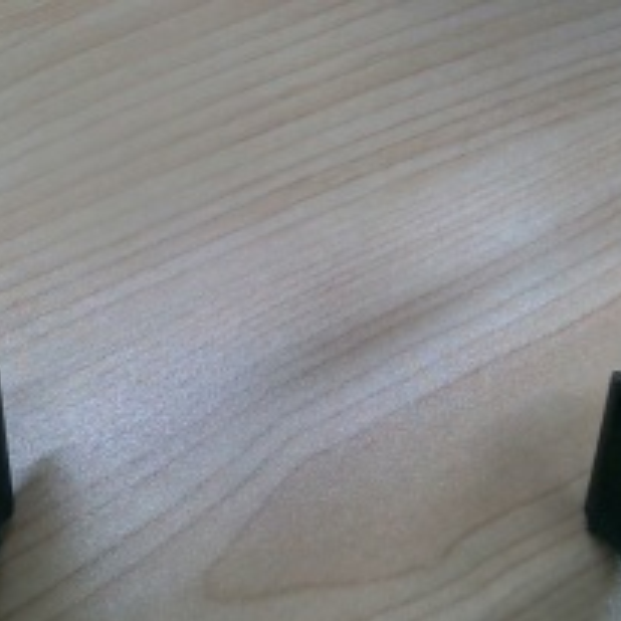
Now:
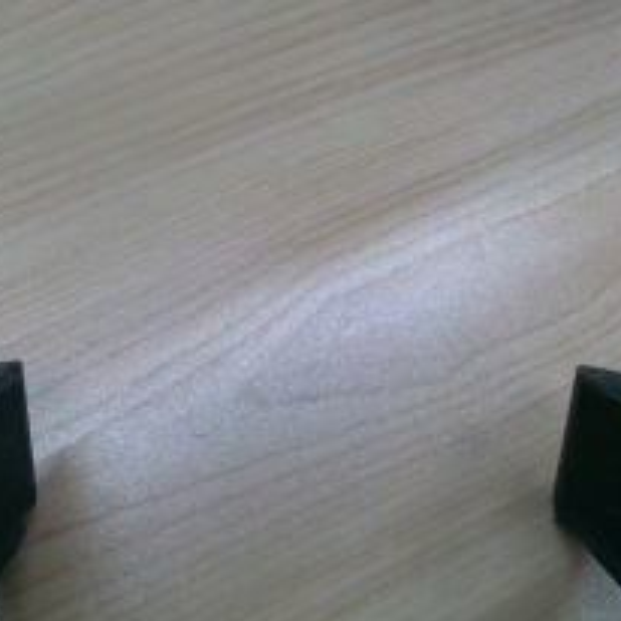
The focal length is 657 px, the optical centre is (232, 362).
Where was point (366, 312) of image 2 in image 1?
[343, 475]
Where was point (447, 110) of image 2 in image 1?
[440, 210]
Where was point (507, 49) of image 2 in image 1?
[509, 132]
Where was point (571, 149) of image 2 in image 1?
[581, 258]
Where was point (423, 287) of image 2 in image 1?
[410, 442]
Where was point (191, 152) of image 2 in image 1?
[146, 268]
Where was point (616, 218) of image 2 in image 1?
out of view
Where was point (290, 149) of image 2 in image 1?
[260, 262]
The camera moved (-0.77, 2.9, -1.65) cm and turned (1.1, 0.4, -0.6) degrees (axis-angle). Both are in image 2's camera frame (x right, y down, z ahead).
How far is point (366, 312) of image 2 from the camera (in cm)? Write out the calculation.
In image 1: (343, 475)
Lens distortion: small
Corrected for the turn = (343, 475) rotated by (-1.1, -0.4, 0.6) degrees = (337, 489)
Disparity in y = 489 - 312 = 177 px
Pixels from centre = 489 - 362 = 127 px
Depth = (focal length × move down - pixels from centre × move ahead) / disparity = (657 × 2.9 - 127 × (-1.65)) / 177 = (1905.3 - (-209.55)) / 177 = 2114.85 / 177 = 11.9 cm
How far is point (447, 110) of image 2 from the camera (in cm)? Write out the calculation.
In image 1: (440, 210)
Lens distortion: small
Corrected for the turn = (440, 210) rotated by (-1.1, -0.4, 0.6) degrees = (436, 226)
Disparity in y = 226 - 110 = 116 px
Pixels from centre = 226 - 362 = -136 px
Depth = (focal length × move down - pixels from centre × move ahead) / disparity = (657 × 2.9 - (-136) × (-1.65)) / 116 = (1905.3 - 224.4) / 116 = 1680.9 / 116 = 14.5 cm
